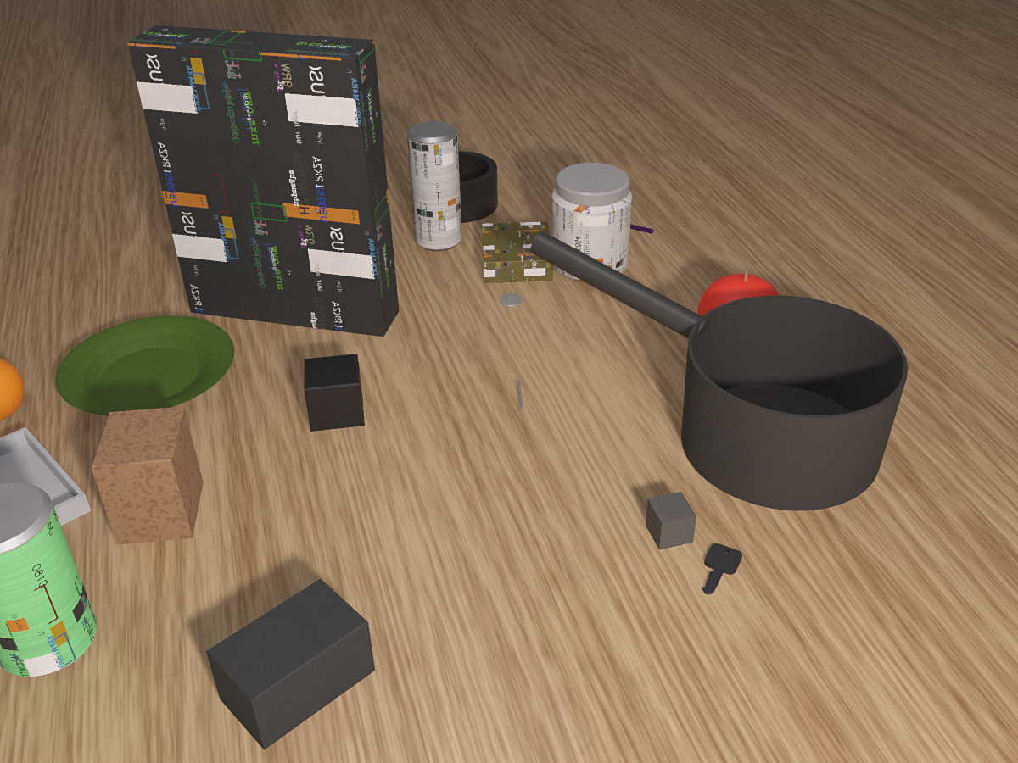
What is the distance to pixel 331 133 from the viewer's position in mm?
900

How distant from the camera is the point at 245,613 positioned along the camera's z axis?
0.74 metres

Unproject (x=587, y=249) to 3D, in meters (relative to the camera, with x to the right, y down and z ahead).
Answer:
(0.081, -0.136, 1.066)

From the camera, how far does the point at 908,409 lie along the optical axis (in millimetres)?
915

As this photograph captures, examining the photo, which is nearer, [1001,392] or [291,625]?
[291,625]

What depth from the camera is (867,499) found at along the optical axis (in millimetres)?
823

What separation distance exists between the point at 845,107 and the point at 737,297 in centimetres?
67.6

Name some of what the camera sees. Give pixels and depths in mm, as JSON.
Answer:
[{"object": "jar", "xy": [593, 213], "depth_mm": 1042}, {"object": "block", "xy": [333, 392], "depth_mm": 880}]

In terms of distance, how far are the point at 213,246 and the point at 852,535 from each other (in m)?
0.64

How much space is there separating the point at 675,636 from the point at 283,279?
521 millimetres

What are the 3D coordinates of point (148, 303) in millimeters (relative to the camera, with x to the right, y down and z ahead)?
(-374, -81, 1077)

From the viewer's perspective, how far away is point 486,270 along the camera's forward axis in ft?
3.57

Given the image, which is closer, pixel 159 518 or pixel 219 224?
pixel 159 518

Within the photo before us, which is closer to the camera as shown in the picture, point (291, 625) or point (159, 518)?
point (291, 625)

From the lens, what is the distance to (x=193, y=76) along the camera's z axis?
0.90m

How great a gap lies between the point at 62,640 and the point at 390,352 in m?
0.41

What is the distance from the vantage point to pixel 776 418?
2.504 feet

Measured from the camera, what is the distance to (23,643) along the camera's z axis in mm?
671
